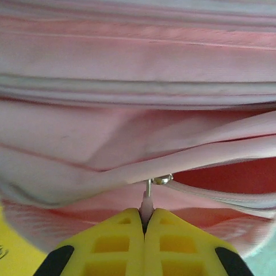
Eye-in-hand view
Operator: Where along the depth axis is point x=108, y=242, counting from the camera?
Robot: 2.8 inches.
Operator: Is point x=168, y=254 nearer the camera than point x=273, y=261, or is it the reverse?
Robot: Point x=168, y=254 is closer to the camera.
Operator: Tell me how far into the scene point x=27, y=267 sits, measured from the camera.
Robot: I'd estimate 7.2 inches.
